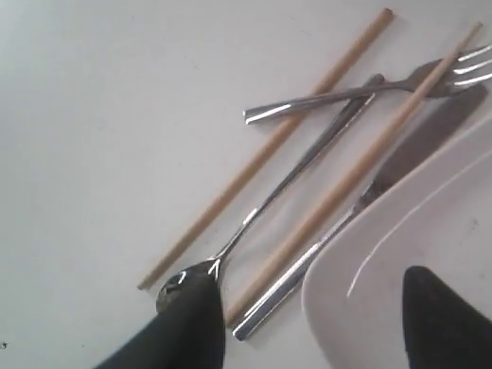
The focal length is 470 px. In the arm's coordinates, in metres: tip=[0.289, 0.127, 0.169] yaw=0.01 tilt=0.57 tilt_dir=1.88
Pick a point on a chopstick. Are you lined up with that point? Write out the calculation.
Chopstick: pixel (282, 255)
Where the gripper would land: (348, 314)
Gap right in the image: about -0.042 m
Gap up in the image: about 0.035 m
Image right, in the arm's axes = (cos(yaw), sin(yaw)) = (cos(0.01), sin(0.01)) = (1.000, 0.010)
Image up, in the arm's axes = (-sin(yaw), cos(yaw)) = (-0.010, 1.000)
Move = gap right * image right + gap up * image up = -0.042 * (1.000, 0.010) + 0.035 * (-0.010, 1.000) = (-0.042, 0.035) m
New position = tip + move = (0.289, 0.127) + (-0.042, 0.035) = (0.247, 0.162) m
Distance to move = sqrt((-0.042)^2 + 0.035^2) = 0.055 m
Lined up (within 0.02 m)? 0.055 >= 0.02, so no
